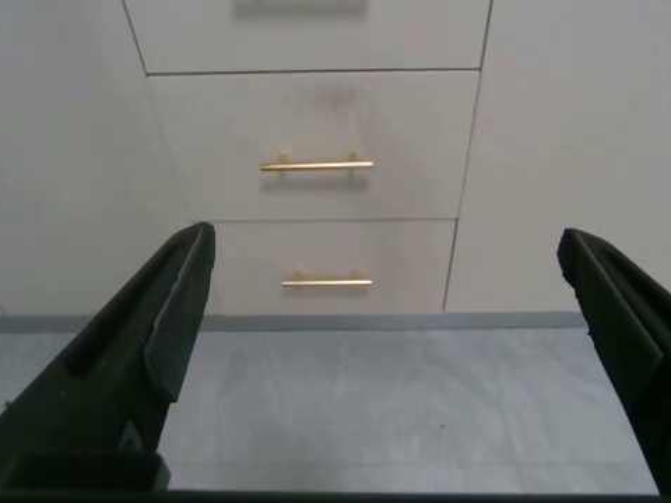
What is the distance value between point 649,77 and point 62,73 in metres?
0.671

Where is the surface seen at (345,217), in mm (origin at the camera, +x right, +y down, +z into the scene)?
(16, -49, 658)

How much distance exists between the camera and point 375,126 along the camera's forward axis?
56.3 cm

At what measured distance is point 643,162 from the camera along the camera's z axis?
579 mm

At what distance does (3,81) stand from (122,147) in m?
0.139

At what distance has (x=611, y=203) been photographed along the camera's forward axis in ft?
2.054

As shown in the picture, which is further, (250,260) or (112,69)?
(250,260)

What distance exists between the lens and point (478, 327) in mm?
881

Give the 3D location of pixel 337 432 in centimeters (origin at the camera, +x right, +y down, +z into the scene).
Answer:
(0.4, 29.8, 75.0)

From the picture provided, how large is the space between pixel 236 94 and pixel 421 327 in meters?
0.553

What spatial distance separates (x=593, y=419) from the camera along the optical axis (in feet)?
2.423

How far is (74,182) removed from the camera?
0.635 meters

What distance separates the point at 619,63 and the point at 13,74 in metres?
0.690

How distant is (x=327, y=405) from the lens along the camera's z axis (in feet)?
2.563

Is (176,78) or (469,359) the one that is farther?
(469,359)

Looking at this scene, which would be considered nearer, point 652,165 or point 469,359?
point 652,165

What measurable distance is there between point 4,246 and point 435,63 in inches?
27.37

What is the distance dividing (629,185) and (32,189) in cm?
82.2

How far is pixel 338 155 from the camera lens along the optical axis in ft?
1.950

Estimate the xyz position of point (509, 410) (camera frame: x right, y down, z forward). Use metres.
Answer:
(0.296, 0.270, 0.759)

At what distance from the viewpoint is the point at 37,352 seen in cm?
91.4
